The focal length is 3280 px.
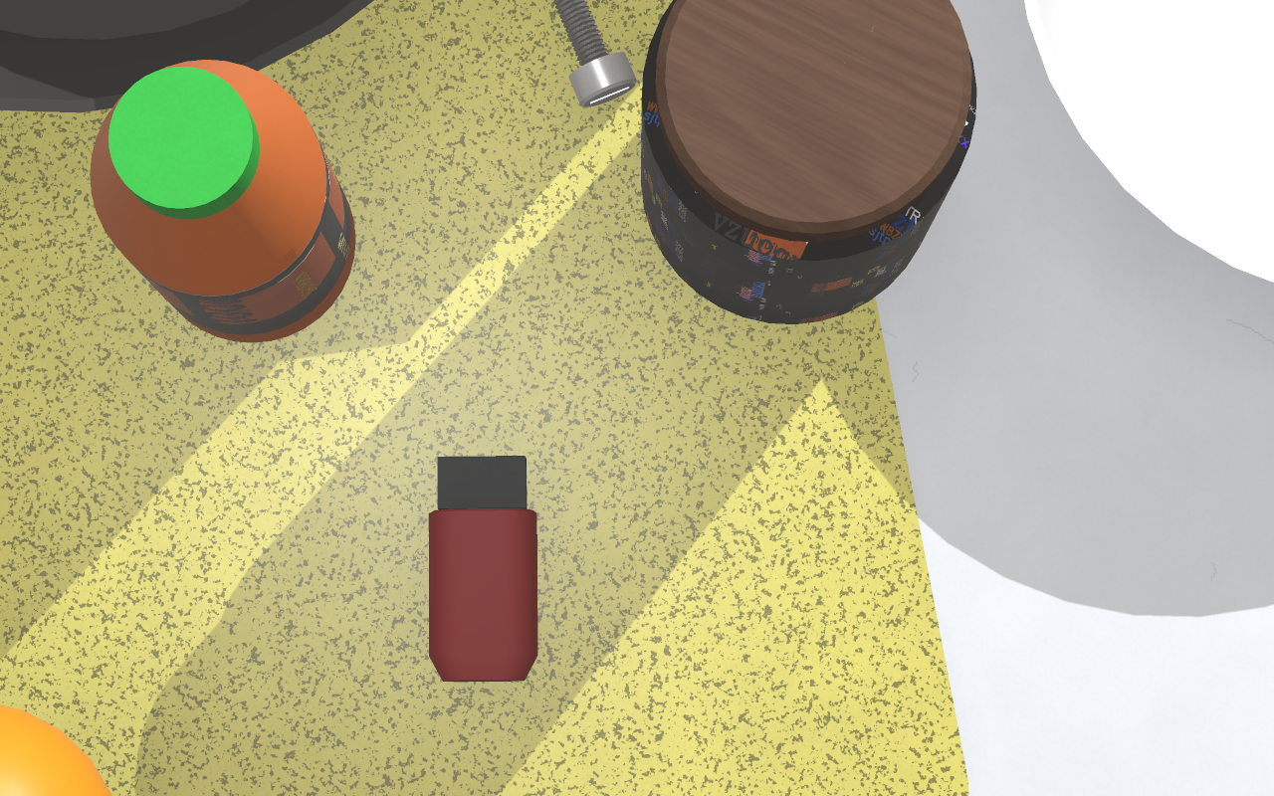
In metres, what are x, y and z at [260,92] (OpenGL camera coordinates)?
(-0.082, 0.066, -0.713)

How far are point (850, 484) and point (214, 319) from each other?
0.160 m

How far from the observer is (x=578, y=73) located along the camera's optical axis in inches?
31.58

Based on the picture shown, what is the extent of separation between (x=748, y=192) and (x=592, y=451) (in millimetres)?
135

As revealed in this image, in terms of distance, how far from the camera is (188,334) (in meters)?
0.808

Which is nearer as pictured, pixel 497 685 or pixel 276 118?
pixel 276 118

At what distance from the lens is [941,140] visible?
27.09 inches

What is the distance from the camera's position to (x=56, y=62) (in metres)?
0.795

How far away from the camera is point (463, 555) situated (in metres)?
0.786

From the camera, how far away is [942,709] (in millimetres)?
797

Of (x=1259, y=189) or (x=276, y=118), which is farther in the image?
(x=1259, y=189)

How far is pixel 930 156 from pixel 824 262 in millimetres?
36

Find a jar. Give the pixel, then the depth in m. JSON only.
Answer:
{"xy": [801, 146], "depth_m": 0.688}

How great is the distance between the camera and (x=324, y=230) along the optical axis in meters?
0.744

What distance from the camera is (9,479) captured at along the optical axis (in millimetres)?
803

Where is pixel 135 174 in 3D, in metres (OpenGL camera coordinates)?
(-0.104, 0.046, -0.680)

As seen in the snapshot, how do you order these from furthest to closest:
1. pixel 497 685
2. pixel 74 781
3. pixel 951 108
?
1. pixel 497 685
2. pixel 74 781
3. pixel 951 108

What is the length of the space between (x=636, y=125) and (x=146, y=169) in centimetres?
16.9
